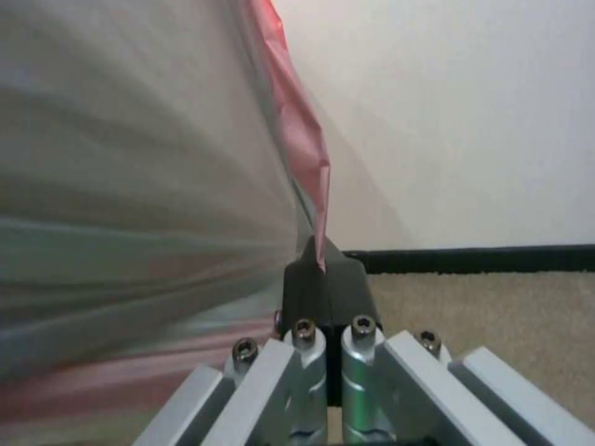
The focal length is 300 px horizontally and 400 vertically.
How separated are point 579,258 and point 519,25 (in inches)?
16.28

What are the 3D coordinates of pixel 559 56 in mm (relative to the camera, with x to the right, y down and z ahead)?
(458, -221, 518)

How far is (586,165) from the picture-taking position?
577 millimetres

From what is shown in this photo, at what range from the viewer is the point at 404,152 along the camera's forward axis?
0.644 m

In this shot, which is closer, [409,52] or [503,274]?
[409,52]

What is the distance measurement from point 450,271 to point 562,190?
248 millimetres

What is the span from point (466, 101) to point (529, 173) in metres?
0.179

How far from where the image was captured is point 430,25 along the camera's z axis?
54.2 cm

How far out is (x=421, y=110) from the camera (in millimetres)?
603

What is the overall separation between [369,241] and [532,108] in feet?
1.249

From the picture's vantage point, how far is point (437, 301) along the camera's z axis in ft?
2.186

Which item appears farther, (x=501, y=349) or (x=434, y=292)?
(x=434, y=292)

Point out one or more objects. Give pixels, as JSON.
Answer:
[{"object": "garbage bag", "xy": [137, 205]}]

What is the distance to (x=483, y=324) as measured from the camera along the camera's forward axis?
0.607 meters

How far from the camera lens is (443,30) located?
0.540 m

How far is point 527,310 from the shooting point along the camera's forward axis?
608 millimetres

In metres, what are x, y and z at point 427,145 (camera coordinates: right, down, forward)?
(0.271, -0.125, 0.627)
